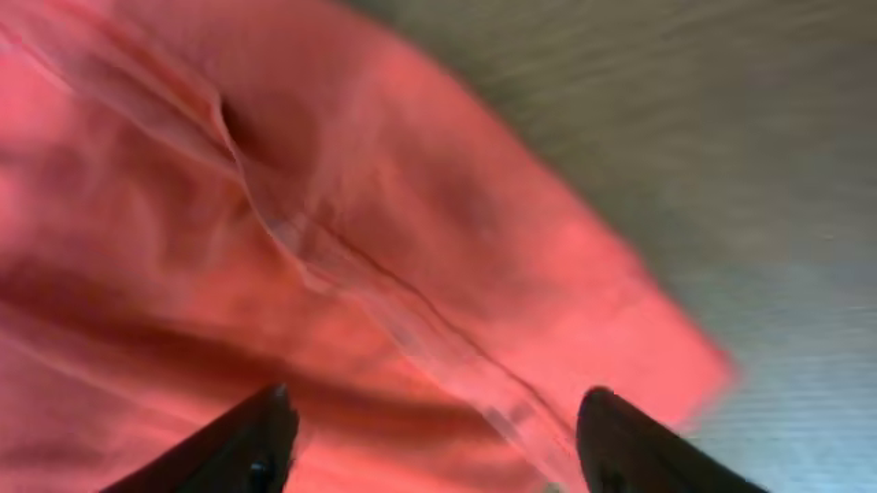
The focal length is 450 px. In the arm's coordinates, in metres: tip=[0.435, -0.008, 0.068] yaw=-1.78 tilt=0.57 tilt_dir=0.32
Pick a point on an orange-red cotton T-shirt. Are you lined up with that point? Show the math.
Orange-red cotton T-shirt: pixel (276, 247)
Spot straight below the gripper: (495, 350)
Gap right in the image ≈ -0.092 m
Gap up in the image ≈ 0.038 m
Image right, in the arm's axes = (cos(yaw), sin(yaw)) = (cos(-1.78), sin(-1.78)) = (-0.208, -0.978)
Image up, in the arm's axes = (-sin(yaw), cos(yaw)) = (0.978, -0.208)
Move = gap right × image right + gap up × image up = -0.092 × (-0.208, -0.978) + 0.038 × (0.978, -0.208) = (0.056, 0.082) m
Goal = tip + move = (0.435, -0.008) + (0.056, 0.082) = (0.491, 0.074) m
Distance to move = √(0.056² + 0.082²) = 0.099 m
Lined up (within 0.02 m)? 0.099 ≥ 0.02, so no
